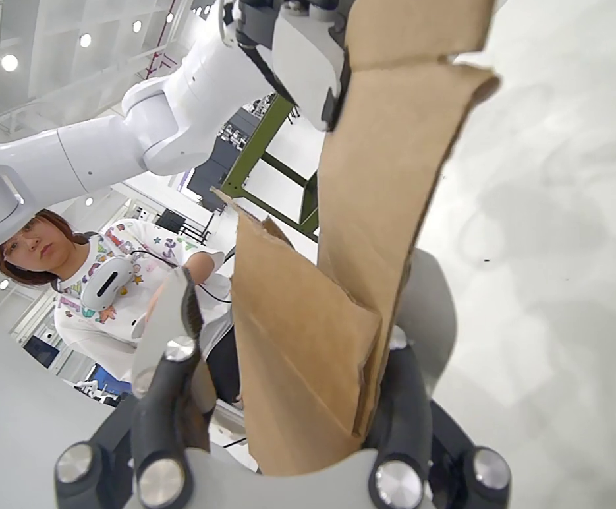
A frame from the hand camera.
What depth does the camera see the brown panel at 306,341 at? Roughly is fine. 4 in
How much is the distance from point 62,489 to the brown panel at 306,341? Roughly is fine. 3 in
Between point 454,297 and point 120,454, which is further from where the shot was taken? point 454,297
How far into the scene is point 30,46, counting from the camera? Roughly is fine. 143 in
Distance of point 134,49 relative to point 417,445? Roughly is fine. 267 in
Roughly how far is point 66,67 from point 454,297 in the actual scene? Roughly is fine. 236 in
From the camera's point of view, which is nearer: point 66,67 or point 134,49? point 66,67
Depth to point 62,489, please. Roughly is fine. 2 in
